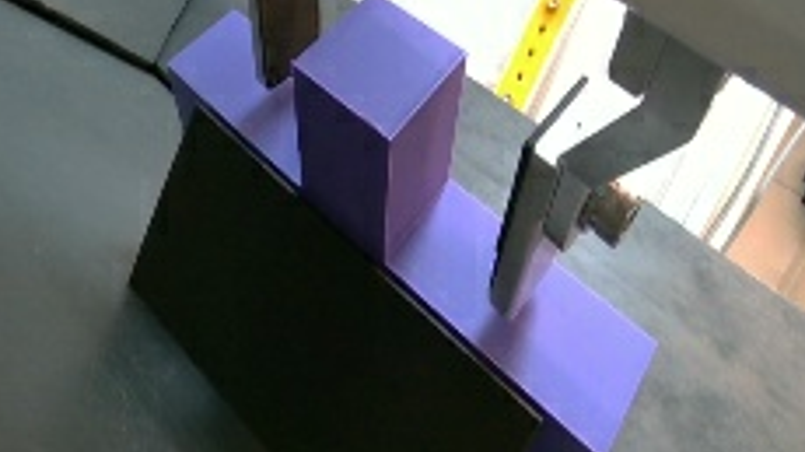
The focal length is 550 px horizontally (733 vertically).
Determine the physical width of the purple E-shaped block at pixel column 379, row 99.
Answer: The purple E-shaped block at pixel column 379, row 99: about 1.9 inches.
